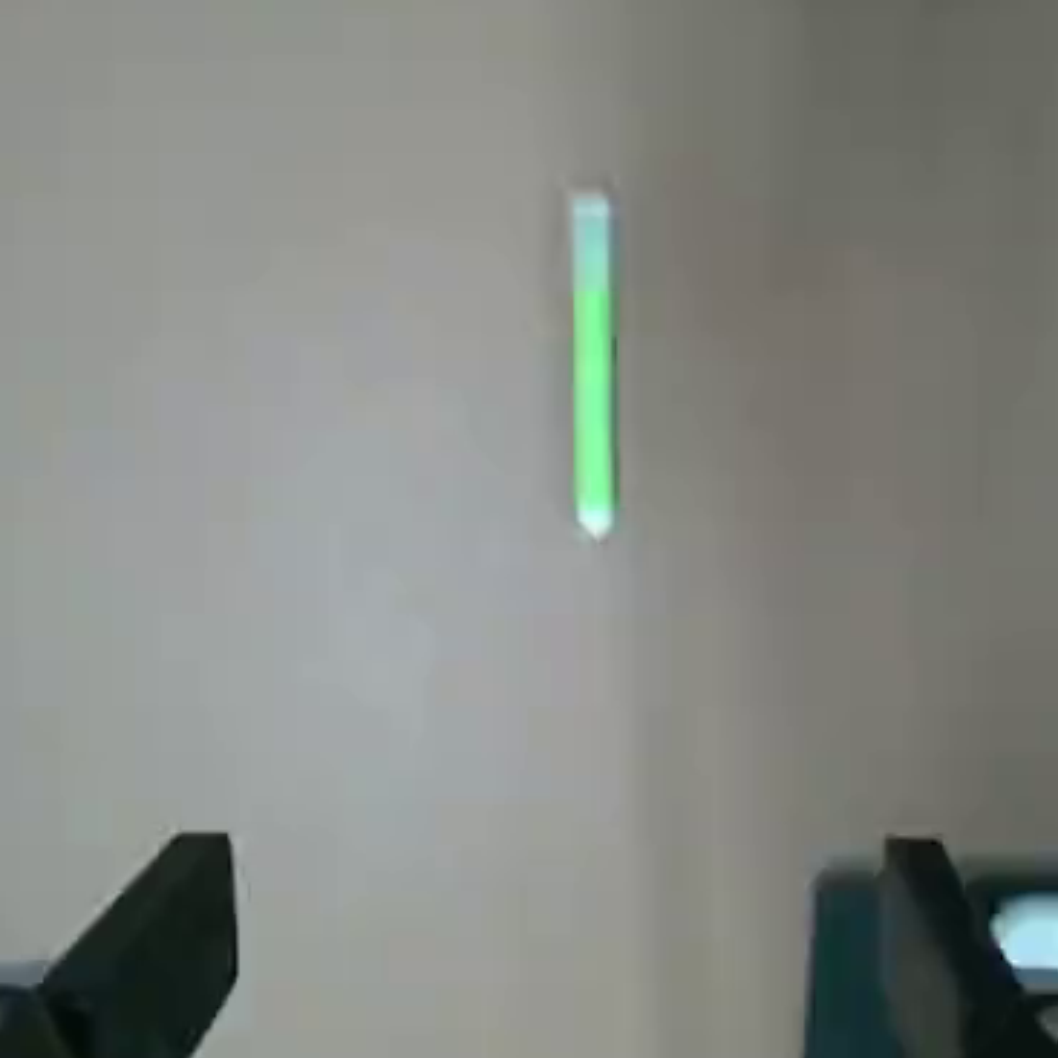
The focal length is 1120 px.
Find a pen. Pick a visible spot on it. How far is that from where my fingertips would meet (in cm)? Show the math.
Where the fingertips would meet: at (565, 854), depth ≈ 15.6 cm
Pen: at (592, 364), depth ≈ 44.4 cm
Forward = object depth − fingertip depth = 44.4 − 15.6 = 28.8 cm
Right of the fingertips ≈ -0.5 cm
Down from the fingertips ≈ -10.1 cm
Total distance = √(forward² + right² + down²) = √(28.8² + (-0.5)² + (-10.1)²) = 30.5 cm
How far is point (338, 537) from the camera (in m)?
0.460
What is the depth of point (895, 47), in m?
0.425
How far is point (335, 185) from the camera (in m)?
0.432
